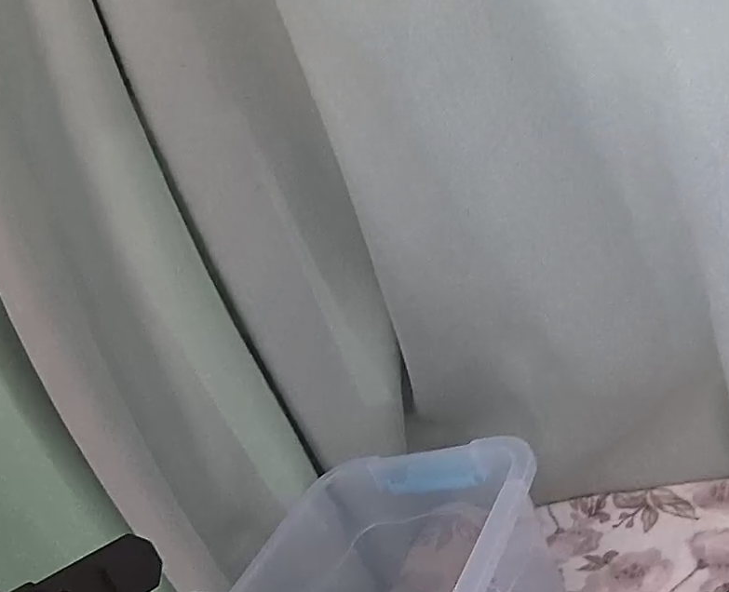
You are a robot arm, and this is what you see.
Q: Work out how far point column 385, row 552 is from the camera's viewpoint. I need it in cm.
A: Roughly 49.2 cm
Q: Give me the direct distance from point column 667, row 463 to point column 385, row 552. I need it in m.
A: Roughly 0.271 m
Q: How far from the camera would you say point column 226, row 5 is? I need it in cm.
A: Roughly 41.7 cm
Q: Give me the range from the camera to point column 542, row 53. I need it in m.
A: Roughly 0.326 m
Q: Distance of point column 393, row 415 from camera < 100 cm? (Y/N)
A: Y
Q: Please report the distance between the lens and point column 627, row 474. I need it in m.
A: Roughly 0.457 m
